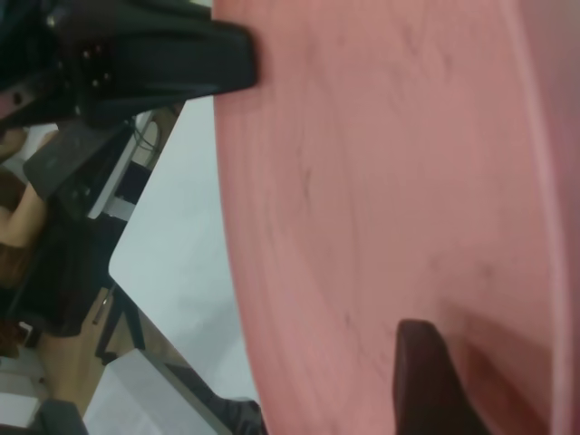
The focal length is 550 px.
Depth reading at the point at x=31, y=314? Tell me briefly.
Maybe 7.0 ft.
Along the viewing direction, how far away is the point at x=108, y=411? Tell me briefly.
4.6 ft.
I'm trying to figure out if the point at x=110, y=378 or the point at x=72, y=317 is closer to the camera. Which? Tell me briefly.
Going with the point at x=110, y=378.
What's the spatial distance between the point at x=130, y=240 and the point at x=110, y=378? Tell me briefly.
Looks like 2.5 ft.
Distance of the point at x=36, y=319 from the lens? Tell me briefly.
Roughly 7.0 ft from the viewpoint.
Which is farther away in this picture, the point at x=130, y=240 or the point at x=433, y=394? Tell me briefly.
The more distant is the point at x=130, y=240.
